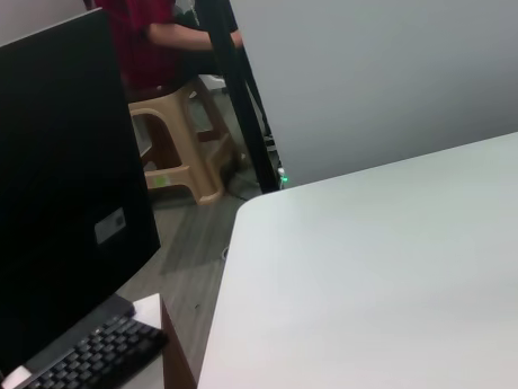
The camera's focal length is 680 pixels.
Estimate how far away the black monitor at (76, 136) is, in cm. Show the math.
Real size ≈ 37.0 cm
Edge pixels: (76, 17), (76, 323)
Apparent size = 323 − 17 = 306 px
Depth = focal length × real size / apparent size = 680 × 37.0 / 306 = 82.2 cm
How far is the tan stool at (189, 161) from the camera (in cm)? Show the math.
Real size ≈ 41.5 cm
Edge pixels: (164, 95), (205, 203)
Apparent size = √((205 − 164)² + (203 − 95)²) = 116 px
Depth = focal length × real size / apparent size = 680 × 41.5 / 116 = 243.3 cm
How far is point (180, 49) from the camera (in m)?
2.323
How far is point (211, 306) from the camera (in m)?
1.877
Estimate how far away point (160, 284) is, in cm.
203.4
